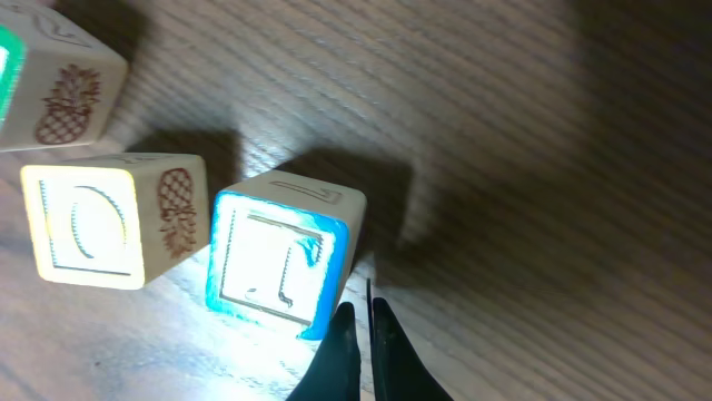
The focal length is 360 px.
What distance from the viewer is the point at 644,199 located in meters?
0.091

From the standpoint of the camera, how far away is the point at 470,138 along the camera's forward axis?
95 mm

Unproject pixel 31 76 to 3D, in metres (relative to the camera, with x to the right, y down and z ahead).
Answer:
(-0.073, -0.028, 0.082)

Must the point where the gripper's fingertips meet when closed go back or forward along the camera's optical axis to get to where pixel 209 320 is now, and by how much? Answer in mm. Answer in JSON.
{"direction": "forward", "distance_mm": 26}

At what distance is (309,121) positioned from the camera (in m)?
0.101

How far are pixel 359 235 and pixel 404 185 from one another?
20mm

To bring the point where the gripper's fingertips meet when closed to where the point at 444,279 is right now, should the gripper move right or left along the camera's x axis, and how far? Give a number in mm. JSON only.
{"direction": "right", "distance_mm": 27}

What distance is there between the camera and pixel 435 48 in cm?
9.2

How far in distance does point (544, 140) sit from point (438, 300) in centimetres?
5.2

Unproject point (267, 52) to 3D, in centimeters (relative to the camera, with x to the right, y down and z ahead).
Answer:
(-2.3, -4.0, 9.9)

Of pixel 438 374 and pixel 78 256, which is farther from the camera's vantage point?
pixel 438 374

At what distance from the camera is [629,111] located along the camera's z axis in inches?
3.45

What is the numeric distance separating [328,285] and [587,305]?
0.242 ft

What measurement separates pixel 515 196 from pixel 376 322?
0.165 feet

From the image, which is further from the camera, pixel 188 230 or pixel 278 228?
pixel 188 230

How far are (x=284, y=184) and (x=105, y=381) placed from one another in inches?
4.41

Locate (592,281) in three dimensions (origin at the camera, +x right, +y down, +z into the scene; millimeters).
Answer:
(65, 23, 98)

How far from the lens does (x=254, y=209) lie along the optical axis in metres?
0.079

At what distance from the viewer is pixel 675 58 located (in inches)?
3.30

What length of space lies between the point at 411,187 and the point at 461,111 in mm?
24

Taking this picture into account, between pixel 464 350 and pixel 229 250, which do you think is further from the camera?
pixel 464 350

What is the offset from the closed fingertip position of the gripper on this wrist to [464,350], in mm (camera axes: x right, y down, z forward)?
(34, 11, 13)

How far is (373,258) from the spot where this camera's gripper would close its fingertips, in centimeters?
2.2

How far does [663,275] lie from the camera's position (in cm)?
9.4

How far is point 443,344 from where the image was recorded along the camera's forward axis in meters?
0.109
